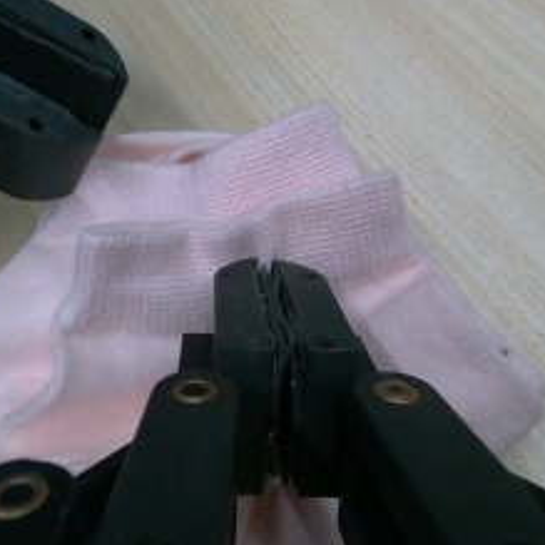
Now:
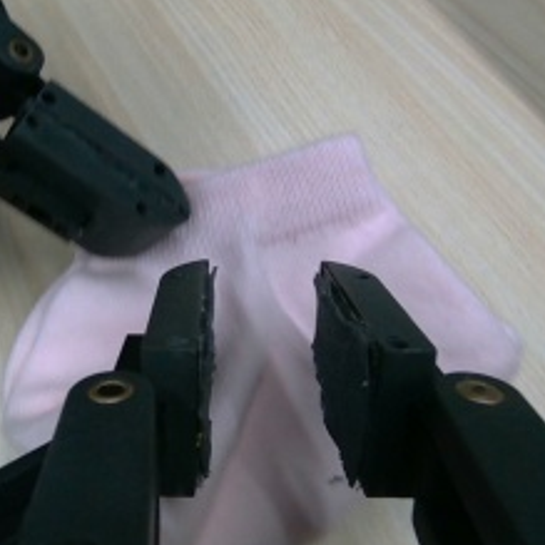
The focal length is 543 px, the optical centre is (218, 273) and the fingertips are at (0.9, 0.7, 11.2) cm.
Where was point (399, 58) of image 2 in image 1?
out of view
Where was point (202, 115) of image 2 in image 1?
[181, 72]
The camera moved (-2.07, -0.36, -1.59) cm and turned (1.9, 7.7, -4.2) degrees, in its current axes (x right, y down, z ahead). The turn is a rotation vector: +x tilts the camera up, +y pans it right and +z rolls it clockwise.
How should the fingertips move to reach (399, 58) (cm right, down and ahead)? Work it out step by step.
In image 1: out of view, so can't triangulate
Estimated depth ~ 17.2 cm
Right of the camera = (x - centre x) * depth / focal length = (399 - 218) * 17.2 / 543 = 5.7 cm
Down from the camera = (y - centre y) * depth / focal length = (58 - 273) * 17.2 / 543 = -6.8 cm
Offset = (right, down, depth) - fingertips = (5.7, -6.8, 17.2) - (0.9, 0.7, 11.2) = (4.8, -7.5, 6.0) cm
Between the fingers? no
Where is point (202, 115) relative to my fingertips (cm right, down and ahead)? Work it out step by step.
In image 1: (181, 72)
Lens distortion: small
With the camera's turn undone = (181, 72) rotated by (-1.9, -7.7, 4.2) degrees = (122, 84)
Disparity in x = 122 - 202 = -80 px
Pixels from centre = 122 - 218 = -96 px
Depth = (focal length * move right - pixels from centre * move ahead) / disparity = (543 * (-2.07) - (-96) * (-1.59)) / (-80) = (-1124.01 - 152.64) / (-80) = -1276.65 / (-80) = 16.0 cm
Right of the camera = (x - centre x) * depth / focal length = (202 - 218) * 16.0 / 543 = -0.5 cm
Down from the camera = (y - centre y) * depth / focal length = (115 - 273) * 16.0 / 543 = -4.7 cm
Offset = (right, down, depth) - fingertips = (-0.5, -4.7, 16.0) - (0.9, 0.7, 11.2) = (-1.4, -5.4, 4.8) cm
Between the fingers? no
